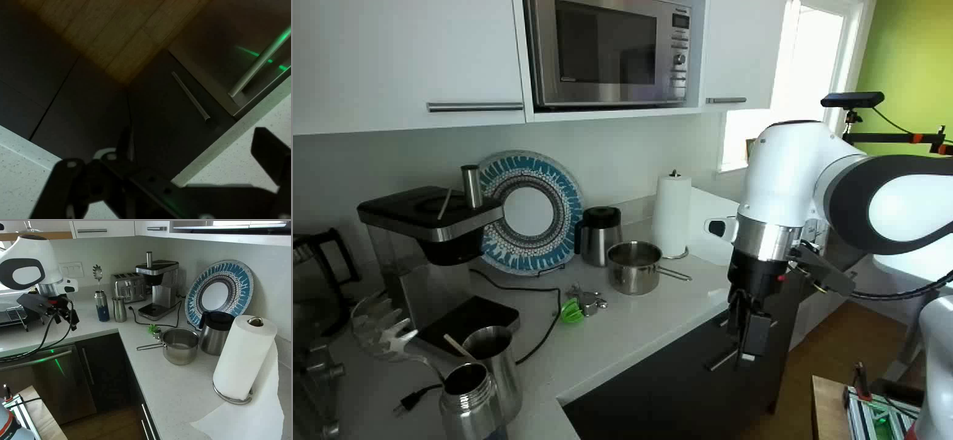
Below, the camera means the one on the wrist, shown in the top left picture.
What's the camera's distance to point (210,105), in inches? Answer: Somewhere near 21in.
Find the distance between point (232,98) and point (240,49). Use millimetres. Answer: Close to 179mm.
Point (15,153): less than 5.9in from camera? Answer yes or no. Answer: No
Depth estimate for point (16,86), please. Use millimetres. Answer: 489mm from the camera.
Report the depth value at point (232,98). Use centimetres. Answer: 47cm or so.
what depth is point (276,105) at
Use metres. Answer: I'd estimate 0.37m.
